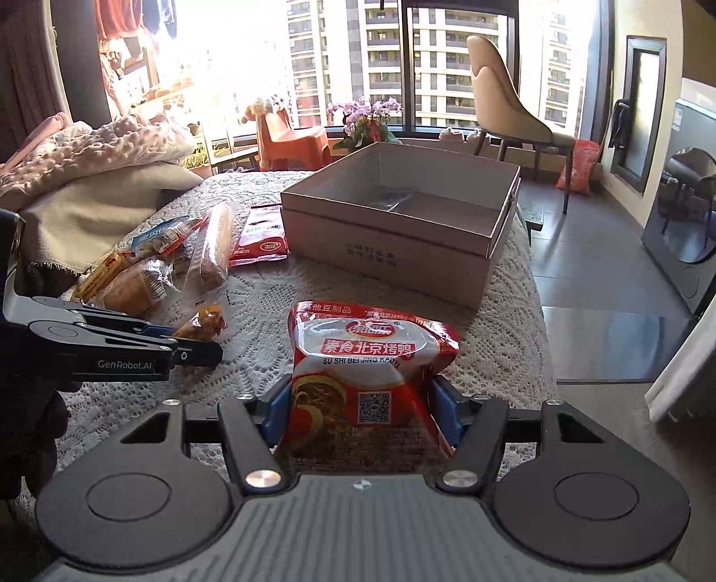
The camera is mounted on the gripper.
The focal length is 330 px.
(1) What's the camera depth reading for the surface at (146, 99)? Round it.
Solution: 66 inches.
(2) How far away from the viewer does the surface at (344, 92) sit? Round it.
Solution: 81 inches.
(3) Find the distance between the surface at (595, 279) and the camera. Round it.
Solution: 44 inches.
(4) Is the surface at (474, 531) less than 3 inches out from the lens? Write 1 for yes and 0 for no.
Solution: 1
